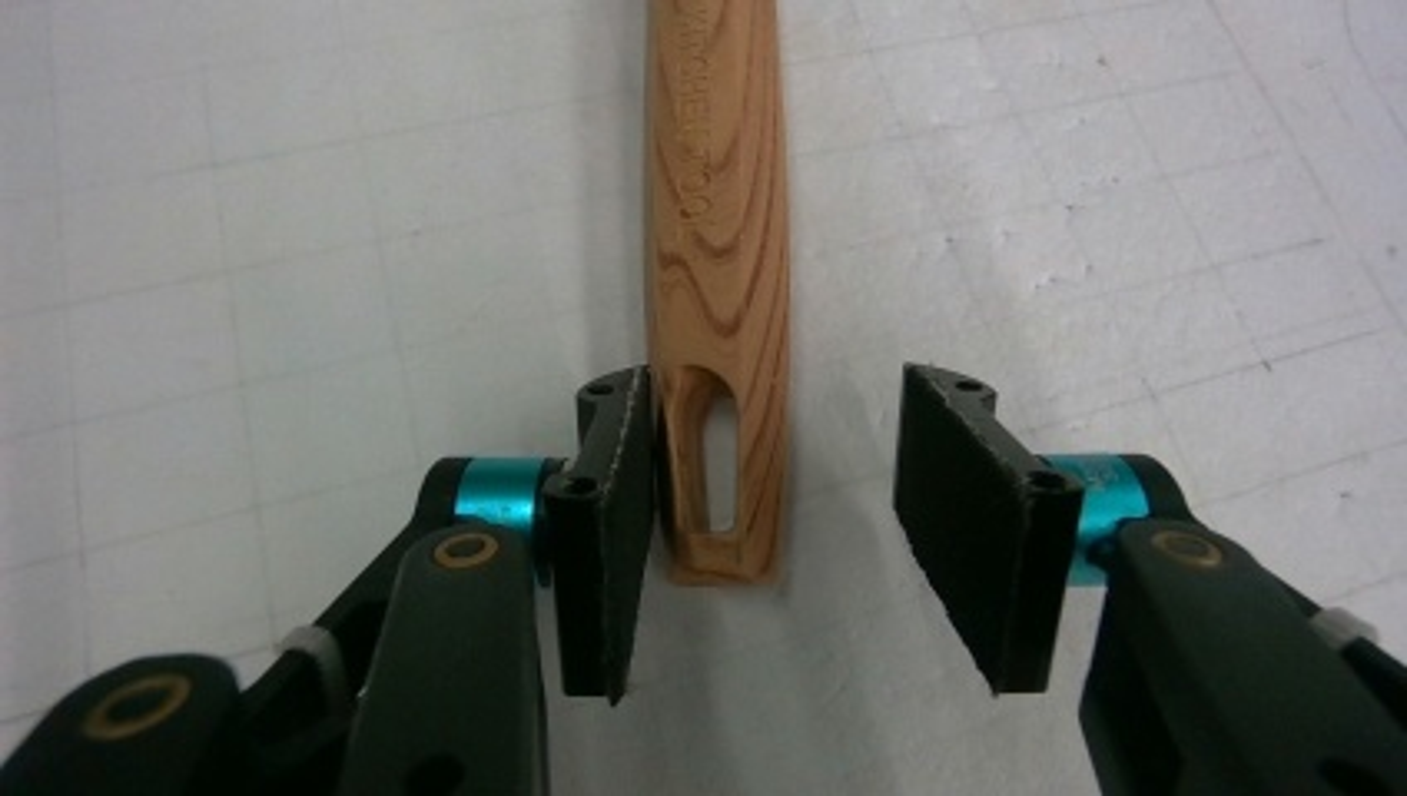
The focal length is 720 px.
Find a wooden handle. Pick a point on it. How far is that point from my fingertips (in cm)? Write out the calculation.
Where the fingertips would meet: pixel (759, 439), depth: about 11.2 cm
Wooden handle: pixel (715, 257), depth: about 10.3 cm
Ahead = object depth - fingertip depth = 10.3 - 11.2 = -0.9 cm
Right of the fingertips: about -0.7 cm
Down from the fingertips: about -2.7 cm
Total distance = sqrt(ahead^2 + right^2 + down^2) = sqrt((-0.9)^2 + (-0.7)^2 + (-2.7)^2) = 2.9 cm
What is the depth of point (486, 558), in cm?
6.4
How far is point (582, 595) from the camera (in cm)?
6.8
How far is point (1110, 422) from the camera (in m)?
0.12
